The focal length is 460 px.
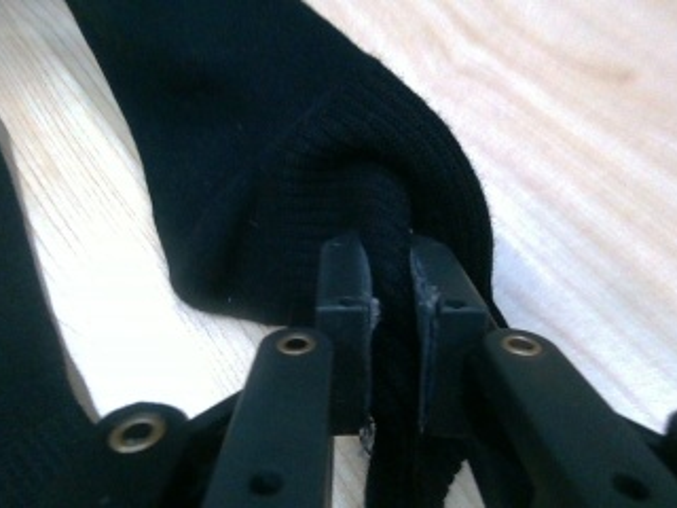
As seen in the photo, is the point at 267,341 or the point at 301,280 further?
the point at 301,280

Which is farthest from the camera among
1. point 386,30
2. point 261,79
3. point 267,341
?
point 386,30

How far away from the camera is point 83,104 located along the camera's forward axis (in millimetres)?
187

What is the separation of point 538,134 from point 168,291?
0.466 ft

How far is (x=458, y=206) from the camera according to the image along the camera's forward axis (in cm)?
9.0

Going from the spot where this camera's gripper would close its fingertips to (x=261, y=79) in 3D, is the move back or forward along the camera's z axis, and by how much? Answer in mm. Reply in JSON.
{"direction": "forward", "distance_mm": 18}

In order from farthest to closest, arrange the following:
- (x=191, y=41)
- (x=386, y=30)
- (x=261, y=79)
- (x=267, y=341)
(x=386, y=30), (x=191, y=41), (x=261, y=79), (x=267, y=341)

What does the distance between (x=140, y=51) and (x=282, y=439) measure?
6.50 inches

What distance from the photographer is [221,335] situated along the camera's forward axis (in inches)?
5.61

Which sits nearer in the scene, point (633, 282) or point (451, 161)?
point (451, 161)

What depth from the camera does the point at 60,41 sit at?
0.669 feet

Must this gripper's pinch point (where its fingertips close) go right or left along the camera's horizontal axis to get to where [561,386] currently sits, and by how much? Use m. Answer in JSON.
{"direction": "right", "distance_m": 0.022}

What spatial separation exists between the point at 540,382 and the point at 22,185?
18.9 cm

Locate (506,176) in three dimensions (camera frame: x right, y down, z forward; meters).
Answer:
(0.059, -0.027, 0.162)

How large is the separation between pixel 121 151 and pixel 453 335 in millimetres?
154

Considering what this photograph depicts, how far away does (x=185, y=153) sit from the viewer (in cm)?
15.4

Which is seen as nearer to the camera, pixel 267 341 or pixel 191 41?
pixel 267 341

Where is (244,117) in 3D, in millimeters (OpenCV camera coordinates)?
(-27, -39, 132)

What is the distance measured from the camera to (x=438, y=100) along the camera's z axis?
177 mm

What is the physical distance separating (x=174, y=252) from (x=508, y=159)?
119 mm

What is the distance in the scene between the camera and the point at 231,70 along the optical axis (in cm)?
13.8

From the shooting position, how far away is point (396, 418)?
82 mm

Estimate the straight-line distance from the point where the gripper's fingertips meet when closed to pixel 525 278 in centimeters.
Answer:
6.2

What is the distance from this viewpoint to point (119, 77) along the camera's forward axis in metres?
0.177

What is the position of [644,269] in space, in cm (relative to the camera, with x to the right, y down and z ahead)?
(9.7, 0.5, 14.5)

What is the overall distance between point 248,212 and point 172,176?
0.047 metres

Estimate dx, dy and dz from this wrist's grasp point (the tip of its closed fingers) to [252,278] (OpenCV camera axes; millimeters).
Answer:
(-31, 0, 11)
